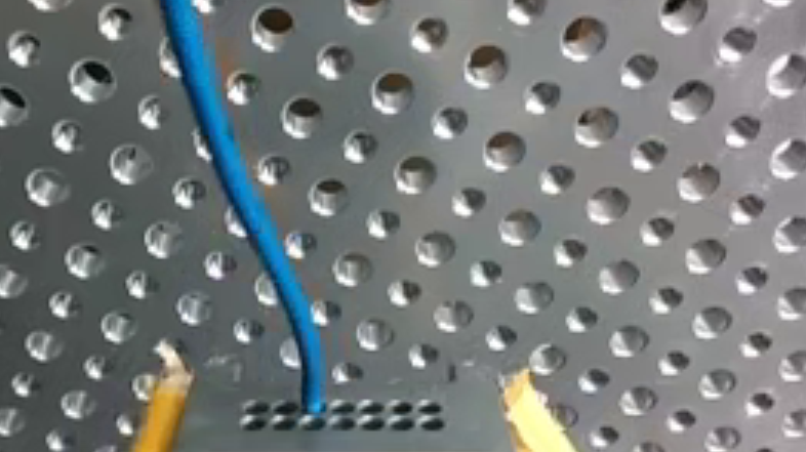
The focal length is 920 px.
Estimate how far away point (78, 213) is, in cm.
21.2
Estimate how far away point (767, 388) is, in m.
0.242
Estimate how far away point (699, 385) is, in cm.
24.1
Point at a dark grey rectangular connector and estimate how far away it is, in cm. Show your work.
Position in the image: (413, 450)
Opposite edges: (180, 437), (512, 445)
Apparent size = sqrt((512 - 180)**2 + (445 - 437)**2) = 332 px
Actual size ~ 4.1 cm
Depth = focal length * actual size / apparent size = 920 * 4.1 / 332 = 11.4 cm
